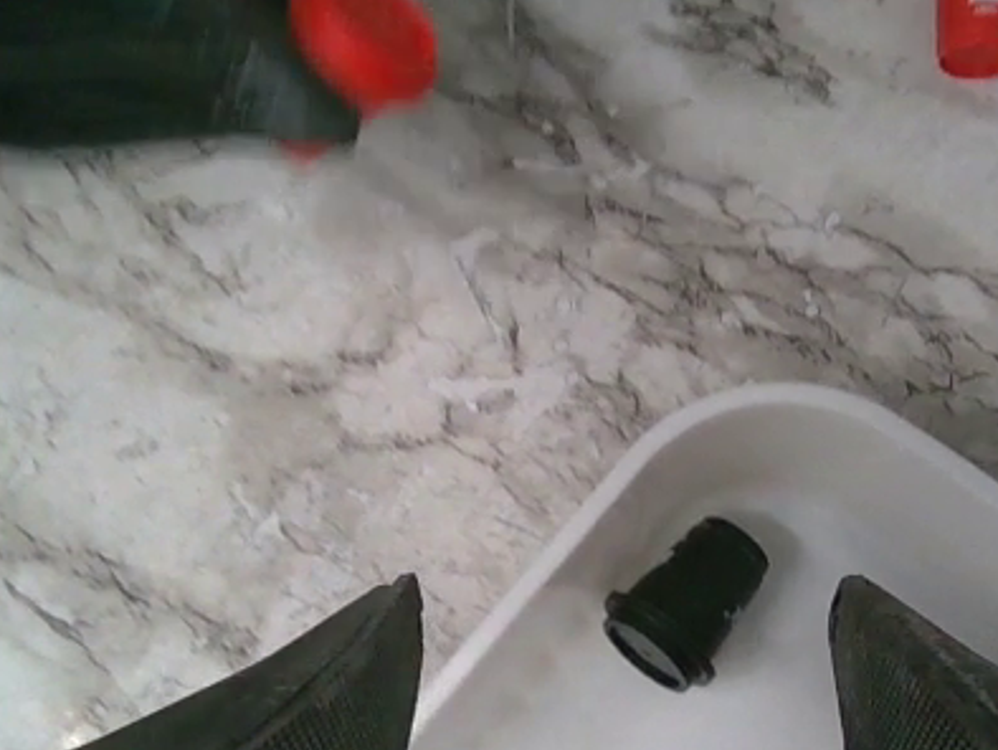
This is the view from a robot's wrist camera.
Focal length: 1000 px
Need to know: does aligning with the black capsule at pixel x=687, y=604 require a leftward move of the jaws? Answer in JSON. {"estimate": false}
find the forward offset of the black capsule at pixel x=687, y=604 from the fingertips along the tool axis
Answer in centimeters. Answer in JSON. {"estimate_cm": 6.5}
